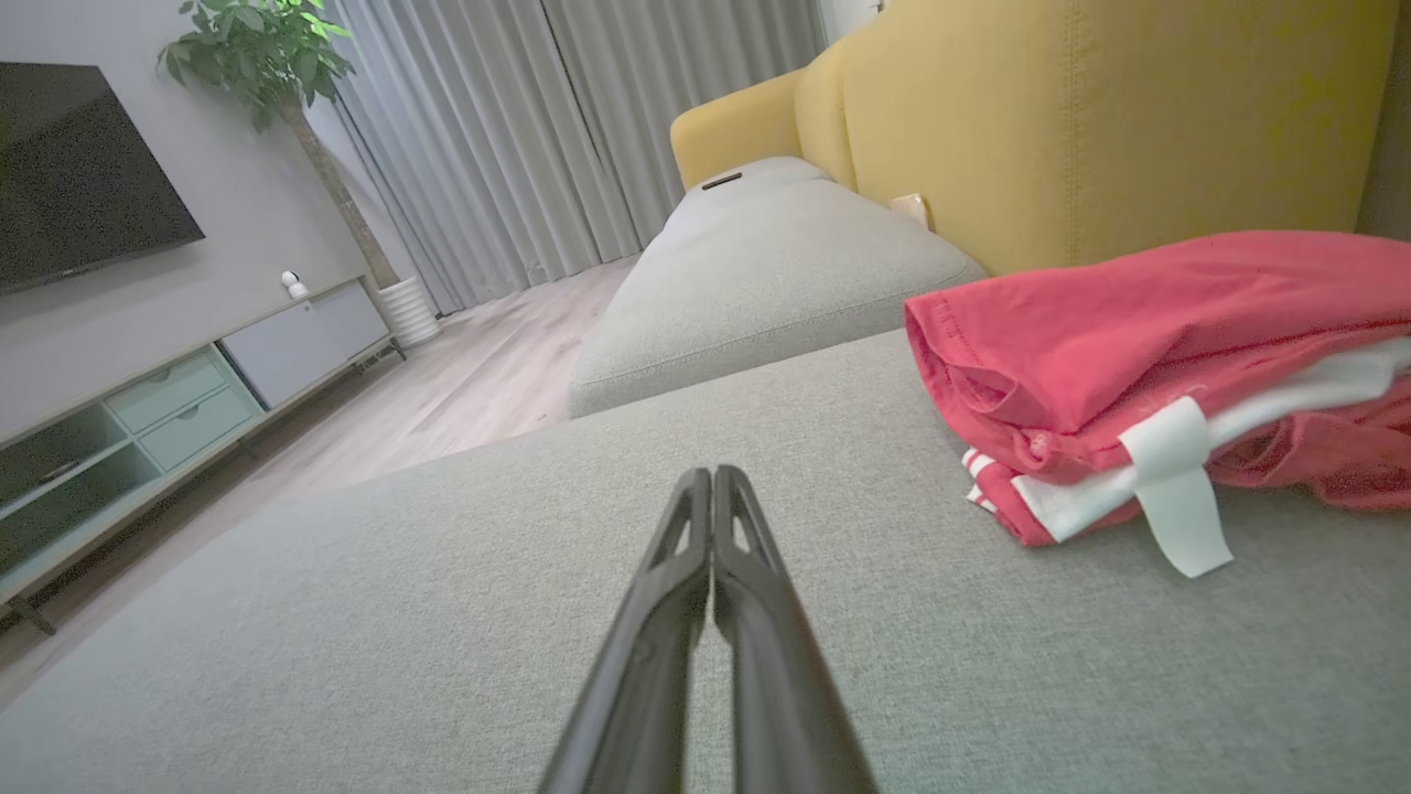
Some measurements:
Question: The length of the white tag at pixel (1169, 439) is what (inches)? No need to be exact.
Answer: Roughly 2 in

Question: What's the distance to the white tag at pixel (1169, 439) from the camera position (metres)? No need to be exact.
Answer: Roughly 0.18 m

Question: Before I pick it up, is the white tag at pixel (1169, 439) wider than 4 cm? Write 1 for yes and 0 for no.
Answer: 0

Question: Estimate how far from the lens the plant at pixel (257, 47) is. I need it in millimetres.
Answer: Roughly 2464 mm

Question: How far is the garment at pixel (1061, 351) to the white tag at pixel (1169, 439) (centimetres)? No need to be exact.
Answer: Roughly 7 cm

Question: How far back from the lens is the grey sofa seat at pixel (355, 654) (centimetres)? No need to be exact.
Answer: Roughly 28 cm

